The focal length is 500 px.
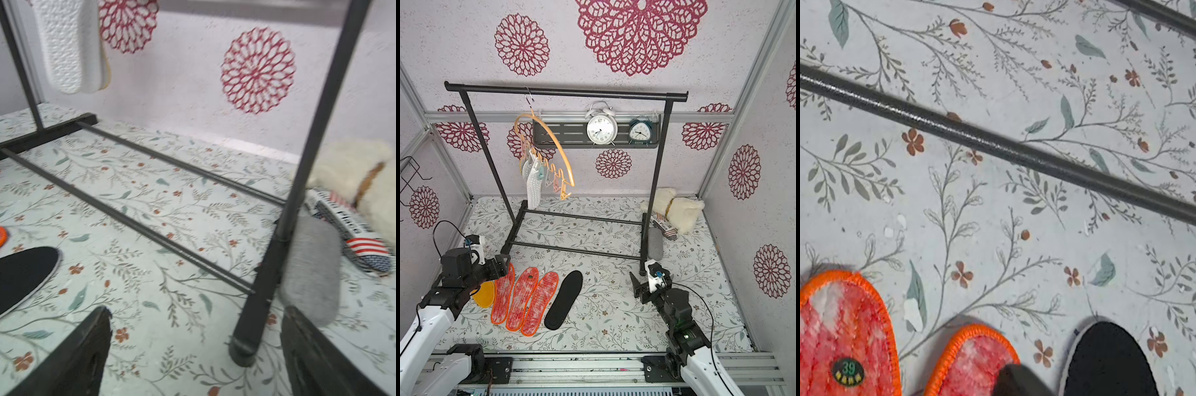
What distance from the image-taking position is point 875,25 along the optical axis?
1.065 ft

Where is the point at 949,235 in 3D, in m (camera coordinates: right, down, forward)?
(-0.031, 0.021, 0.312)

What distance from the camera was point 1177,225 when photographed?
17.04 inches

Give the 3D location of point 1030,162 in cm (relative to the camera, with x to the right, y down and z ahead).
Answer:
(1.8, -2.3, 36.1)

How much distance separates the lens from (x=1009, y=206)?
347mm

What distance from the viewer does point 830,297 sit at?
249 millimetres

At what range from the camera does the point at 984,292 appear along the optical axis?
0.316 meters

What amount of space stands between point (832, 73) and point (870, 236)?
0.314 ft

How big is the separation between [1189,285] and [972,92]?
192mm

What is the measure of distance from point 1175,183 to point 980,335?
22.2 cm

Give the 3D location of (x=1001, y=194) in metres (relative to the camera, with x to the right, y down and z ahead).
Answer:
(-0.001, -0.003, 0.345)

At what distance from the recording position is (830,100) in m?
0.288

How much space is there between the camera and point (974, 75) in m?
0.363

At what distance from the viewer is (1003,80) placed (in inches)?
14.93

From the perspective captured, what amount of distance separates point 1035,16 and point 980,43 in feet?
0.224

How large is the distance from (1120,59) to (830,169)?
0.937ft

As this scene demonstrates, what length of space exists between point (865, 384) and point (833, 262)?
57 millimetres

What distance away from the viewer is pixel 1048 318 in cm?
33.8
